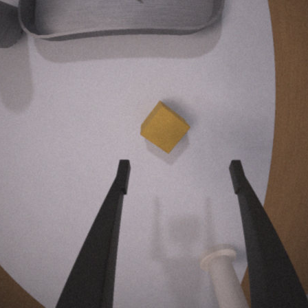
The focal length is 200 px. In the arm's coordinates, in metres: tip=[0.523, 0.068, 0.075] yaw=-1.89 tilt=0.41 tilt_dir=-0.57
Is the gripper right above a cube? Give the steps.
Cube: pixel (164, 127)
Going straight down, the gripper lands at: (166, 125)
Error right in the picture ≈ -0.003 m
Error up in the picture ≈ -0.003 m
Picture right, in the arm's axes = (cos(yaw), sin(yaw)) = (cos(-1.89), sin(-1.89)) = (-0.314, -0.949)
Picture up, in the arm's axes = (-sin(yaw), cos(yaw)) = (0.949, -0.314)
Move = error right · picture right + error up · picture up = -0.003 · (-0.314, -0.949) + (-0.003) · (0.949, -0.314) = (-0.002, 0.004) m
Target = tip + move = (0.523, 0.068) + (-0.002, 0.004) = (0.521, 0.072) m
Distance to move = √((-0.002)² + 0.004²) = 0.004 m
Lined up (within 0.02 m)? 0.004 < 0.02, so yes
